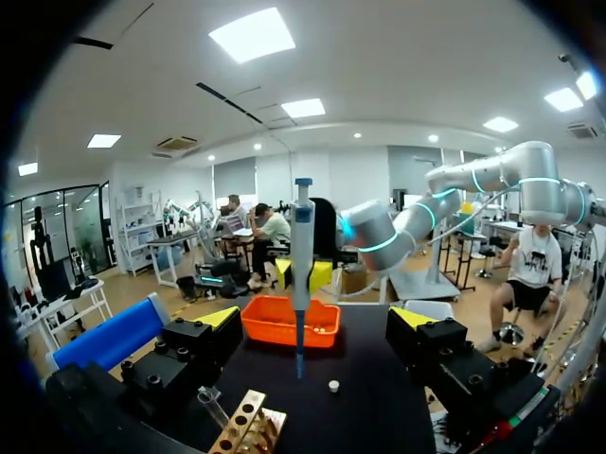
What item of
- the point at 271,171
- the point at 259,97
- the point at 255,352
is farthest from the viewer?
the point at 271,171

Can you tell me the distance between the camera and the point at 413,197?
15.026 ft

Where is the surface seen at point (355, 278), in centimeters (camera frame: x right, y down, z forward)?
(52.1, 50.8, 233.9)

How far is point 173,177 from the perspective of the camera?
438.4cm

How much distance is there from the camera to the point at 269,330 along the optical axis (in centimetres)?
52.2

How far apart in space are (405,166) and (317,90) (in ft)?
11.868

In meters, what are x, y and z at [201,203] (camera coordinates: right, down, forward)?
(-1.713, -0.503, 2.747)

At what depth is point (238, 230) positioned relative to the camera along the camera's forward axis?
2679mm

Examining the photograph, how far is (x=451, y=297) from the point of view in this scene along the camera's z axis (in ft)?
6.248

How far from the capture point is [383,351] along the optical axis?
47.4 centimetres

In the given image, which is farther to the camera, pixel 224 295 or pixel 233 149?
pixel 233 149

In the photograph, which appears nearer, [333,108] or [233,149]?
[333,108]

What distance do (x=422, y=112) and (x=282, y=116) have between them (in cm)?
244.9

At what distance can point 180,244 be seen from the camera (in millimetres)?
4384

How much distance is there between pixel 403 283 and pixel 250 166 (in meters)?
5.152

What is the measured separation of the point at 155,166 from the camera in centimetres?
370.8

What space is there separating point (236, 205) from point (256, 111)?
62.65 inches

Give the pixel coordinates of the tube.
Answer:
(213, 406)
